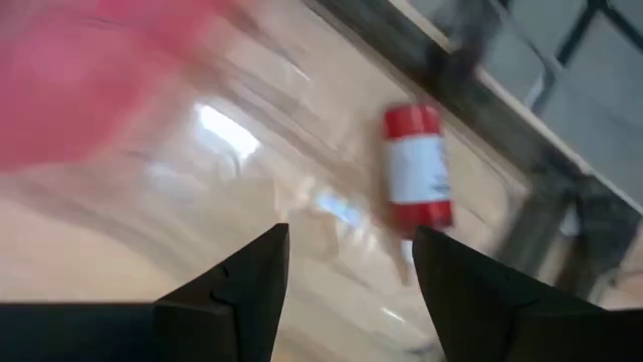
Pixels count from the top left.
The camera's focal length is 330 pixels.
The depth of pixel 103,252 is 18 centimeters.
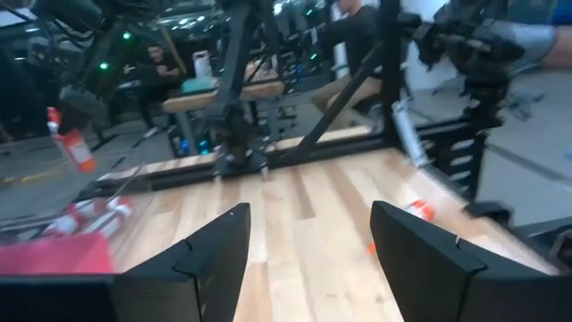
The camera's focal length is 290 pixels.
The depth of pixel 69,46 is 42 centimeters.
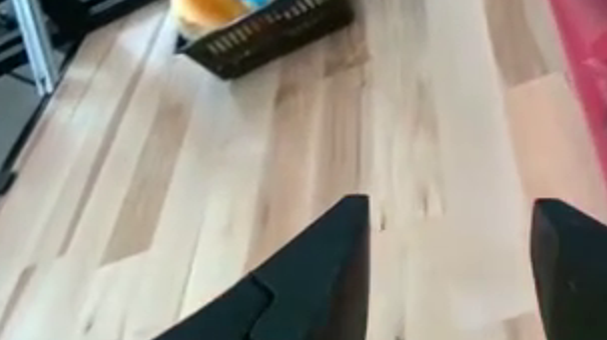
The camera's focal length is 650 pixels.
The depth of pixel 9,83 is 88 centimeters.
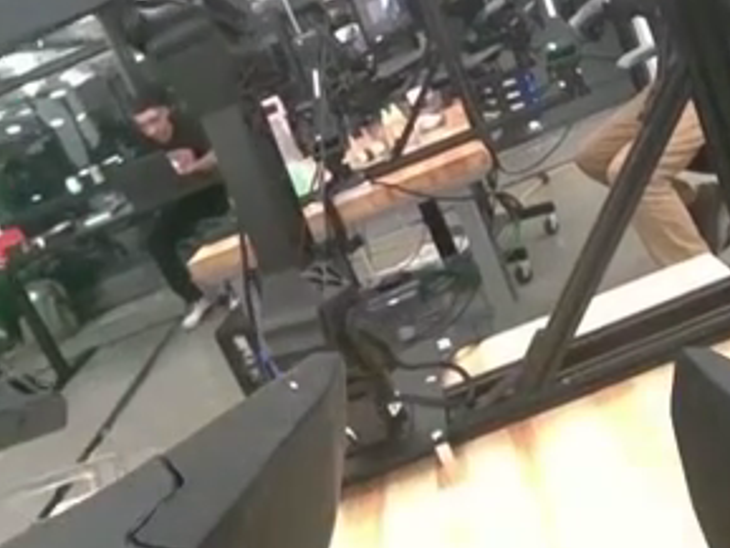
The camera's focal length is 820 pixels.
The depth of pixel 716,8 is 58 centimeters.
